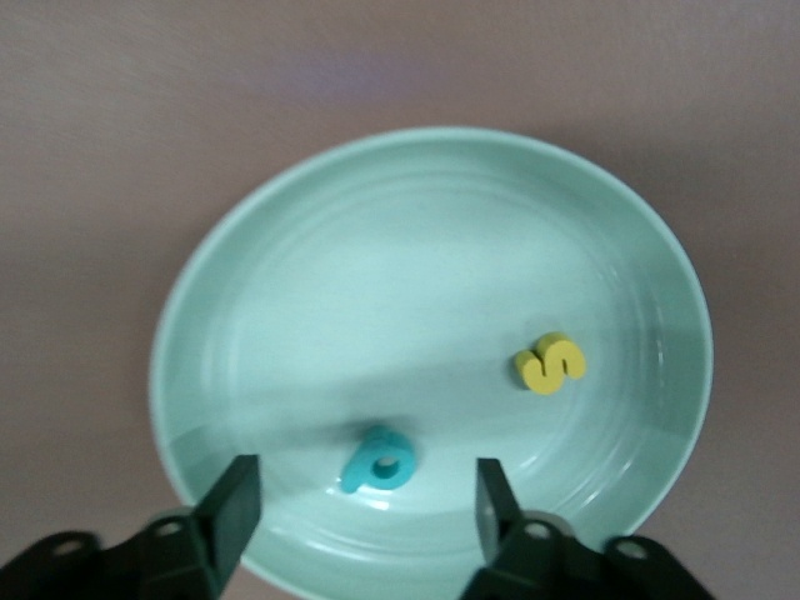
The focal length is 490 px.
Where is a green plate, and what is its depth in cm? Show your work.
Pixel: (433, 211)
Endpoints: (160, 455), (692, 270)
Size in the image = √((692 - 160)² + (455 - 270)²) = 563 px
Actual size ≈ 19.2 cm
Depth = focal length · actual size / size in the image = 490 · 19.2 / 563 = 16.7 cm
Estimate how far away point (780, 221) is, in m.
0.182
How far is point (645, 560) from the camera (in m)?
0.098
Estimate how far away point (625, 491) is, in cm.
19.8
